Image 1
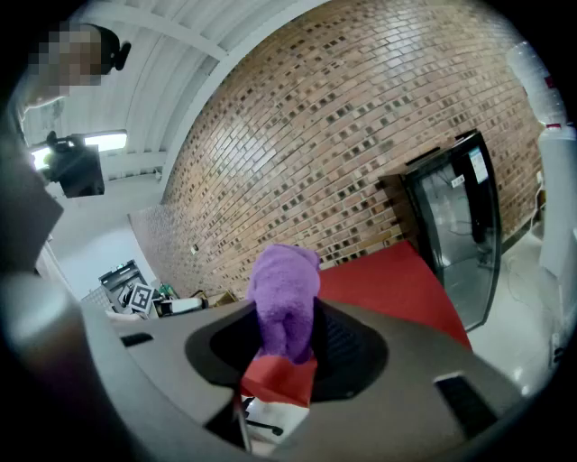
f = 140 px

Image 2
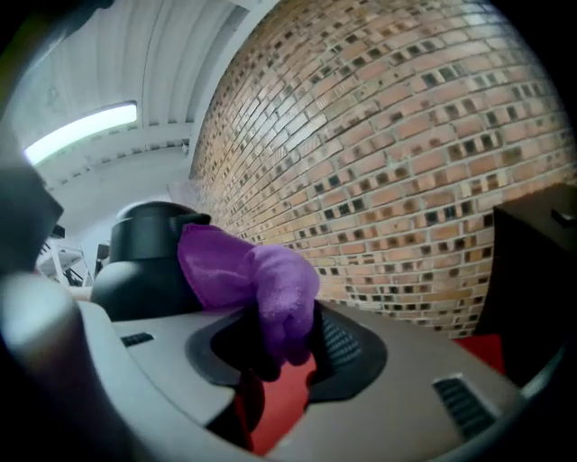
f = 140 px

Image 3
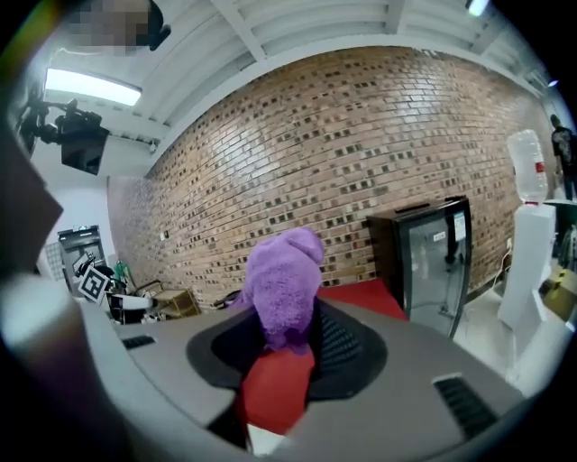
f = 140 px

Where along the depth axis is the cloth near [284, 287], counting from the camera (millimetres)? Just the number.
84
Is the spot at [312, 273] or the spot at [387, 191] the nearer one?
spot at [312, 273]
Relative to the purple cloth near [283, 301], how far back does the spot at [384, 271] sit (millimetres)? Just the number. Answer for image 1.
367
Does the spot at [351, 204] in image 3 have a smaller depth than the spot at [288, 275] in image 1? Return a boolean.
false
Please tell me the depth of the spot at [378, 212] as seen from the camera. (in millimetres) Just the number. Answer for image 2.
454
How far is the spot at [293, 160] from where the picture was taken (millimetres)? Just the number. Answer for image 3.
873
